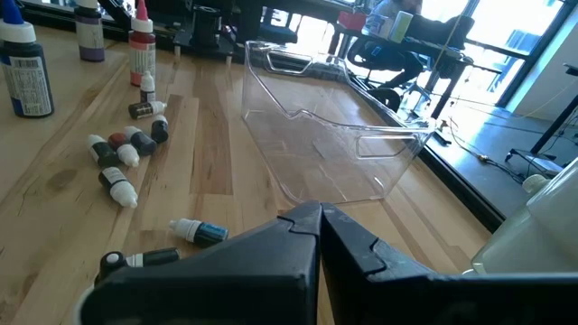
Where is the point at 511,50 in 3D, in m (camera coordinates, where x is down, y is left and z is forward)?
(-1.497, -2.894, 3.860)

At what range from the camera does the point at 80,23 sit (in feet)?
1.454

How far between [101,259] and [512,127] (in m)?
4.695

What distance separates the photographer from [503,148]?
10.094ft

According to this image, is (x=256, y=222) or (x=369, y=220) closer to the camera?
(x=256, y=222)

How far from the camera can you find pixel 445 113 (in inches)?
140.07

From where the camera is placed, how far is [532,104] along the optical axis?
4.024 m

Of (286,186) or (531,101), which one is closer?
(286,186)

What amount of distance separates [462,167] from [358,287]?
2768 mm

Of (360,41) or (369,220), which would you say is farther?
(360,41)

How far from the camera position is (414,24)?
2.330 metres

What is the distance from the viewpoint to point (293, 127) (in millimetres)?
301

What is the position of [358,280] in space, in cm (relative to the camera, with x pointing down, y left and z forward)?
(2.5, -1.3, 6.1)

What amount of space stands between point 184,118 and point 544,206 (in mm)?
392

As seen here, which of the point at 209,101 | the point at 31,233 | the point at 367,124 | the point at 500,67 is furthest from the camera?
the point at 500,67

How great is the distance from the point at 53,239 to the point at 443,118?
147.44 inches

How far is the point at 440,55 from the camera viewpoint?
95.89 inches

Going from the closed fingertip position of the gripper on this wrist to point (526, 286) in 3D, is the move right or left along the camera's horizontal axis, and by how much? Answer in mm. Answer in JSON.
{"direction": "right", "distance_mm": 17}

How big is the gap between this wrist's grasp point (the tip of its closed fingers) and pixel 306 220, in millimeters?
25

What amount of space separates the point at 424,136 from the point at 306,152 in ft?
0.412

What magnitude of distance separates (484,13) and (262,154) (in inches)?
172.41

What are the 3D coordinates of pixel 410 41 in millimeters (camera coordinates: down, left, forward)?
(-961, -918, 2305)

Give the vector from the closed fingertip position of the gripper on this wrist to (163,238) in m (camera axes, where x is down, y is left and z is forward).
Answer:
(0.044, 0.117, 0.127)

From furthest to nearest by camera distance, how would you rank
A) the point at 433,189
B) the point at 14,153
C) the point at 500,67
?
the point at 500,67
the point at 433,189
the point at 14,153

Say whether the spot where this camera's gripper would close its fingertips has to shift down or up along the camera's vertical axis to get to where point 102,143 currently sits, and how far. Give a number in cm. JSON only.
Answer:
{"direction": "up", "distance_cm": 3.8}

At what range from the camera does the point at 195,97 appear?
1.519 feet

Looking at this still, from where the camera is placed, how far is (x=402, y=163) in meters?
0.334
